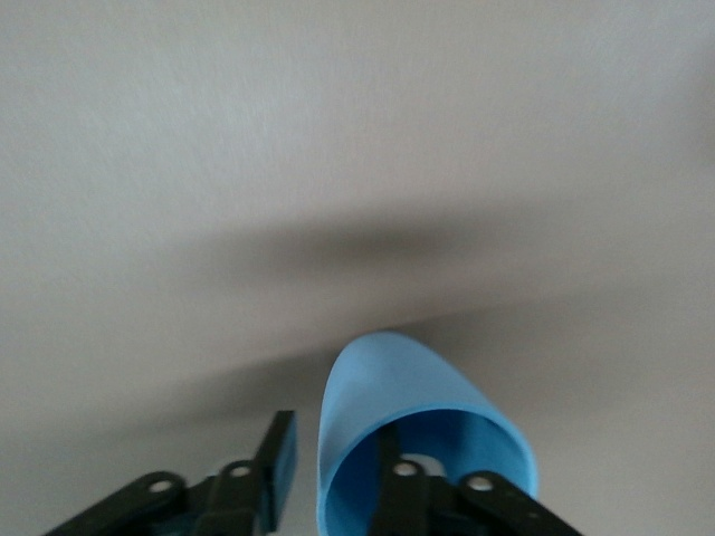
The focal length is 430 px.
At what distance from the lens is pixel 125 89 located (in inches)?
8.07

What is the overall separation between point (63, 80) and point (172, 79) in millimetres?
49

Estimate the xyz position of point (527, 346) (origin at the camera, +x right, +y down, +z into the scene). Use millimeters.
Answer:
(104, 46, 270)

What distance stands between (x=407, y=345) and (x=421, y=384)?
6.3 cm

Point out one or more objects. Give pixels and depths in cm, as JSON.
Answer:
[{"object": "light-blue plastic cup", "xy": [416, 430], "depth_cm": 23.9}]

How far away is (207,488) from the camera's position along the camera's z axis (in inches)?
4.60

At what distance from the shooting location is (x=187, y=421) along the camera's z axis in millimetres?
246

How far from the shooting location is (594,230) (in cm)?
26.0

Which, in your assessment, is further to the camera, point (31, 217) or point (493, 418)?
point (31, 217)

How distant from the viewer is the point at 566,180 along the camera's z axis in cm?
25.0

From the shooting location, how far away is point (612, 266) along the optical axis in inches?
10.50

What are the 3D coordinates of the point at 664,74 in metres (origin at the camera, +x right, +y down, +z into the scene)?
(0.173, -0.113, 0.245)

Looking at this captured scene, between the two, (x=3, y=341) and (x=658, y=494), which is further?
(x=658, y=494)

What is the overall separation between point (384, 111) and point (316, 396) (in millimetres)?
165

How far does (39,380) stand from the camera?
228mm

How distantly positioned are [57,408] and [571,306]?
303 millimetres

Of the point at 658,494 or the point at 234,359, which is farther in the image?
the point at 658,494

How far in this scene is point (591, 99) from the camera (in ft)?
0.792
